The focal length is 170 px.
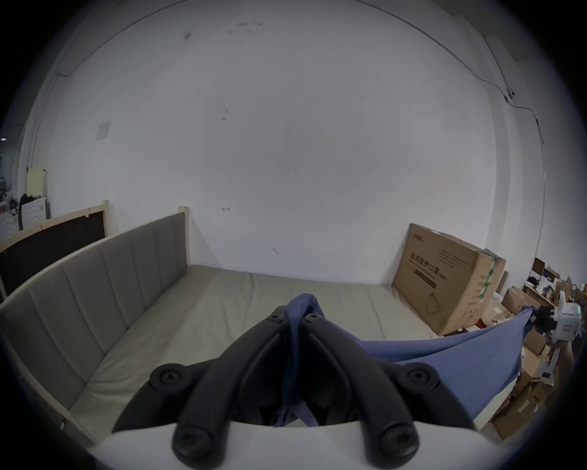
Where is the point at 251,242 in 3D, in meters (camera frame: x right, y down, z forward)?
(-0.260, 0.042, 1.052)

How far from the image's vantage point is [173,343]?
1.496ft

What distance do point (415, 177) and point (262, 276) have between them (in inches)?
49.21

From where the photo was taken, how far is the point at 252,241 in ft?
3.446

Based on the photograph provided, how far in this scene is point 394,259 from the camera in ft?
3.748

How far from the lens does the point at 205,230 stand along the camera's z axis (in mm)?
1012

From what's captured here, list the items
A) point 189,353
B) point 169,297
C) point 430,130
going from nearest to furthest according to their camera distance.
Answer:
point 189,353 → point 169,297 → point 430,130

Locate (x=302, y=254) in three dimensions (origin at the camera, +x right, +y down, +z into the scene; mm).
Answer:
(54, 120, 1090)

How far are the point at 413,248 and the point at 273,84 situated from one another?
4.634 feet

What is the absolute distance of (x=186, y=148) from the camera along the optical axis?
856 millimetres

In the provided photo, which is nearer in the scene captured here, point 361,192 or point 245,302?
point 245,302

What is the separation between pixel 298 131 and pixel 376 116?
0.534 metres

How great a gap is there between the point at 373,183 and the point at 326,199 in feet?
1.081

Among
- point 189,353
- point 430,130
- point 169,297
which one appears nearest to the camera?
point 189,353

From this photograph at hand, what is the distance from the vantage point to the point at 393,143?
0.923 m

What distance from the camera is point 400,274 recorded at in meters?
1.121

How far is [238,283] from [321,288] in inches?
19.75

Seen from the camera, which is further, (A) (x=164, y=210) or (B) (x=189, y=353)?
(A) (x=164, y=210)

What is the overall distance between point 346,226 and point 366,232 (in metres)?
0.152

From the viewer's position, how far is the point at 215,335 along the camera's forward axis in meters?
0.559

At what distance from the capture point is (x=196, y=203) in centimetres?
96.0

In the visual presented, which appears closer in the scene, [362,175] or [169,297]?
[169,297]

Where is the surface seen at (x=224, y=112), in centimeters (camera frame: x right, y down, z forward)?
(-41.4, -73.8, 82.1)
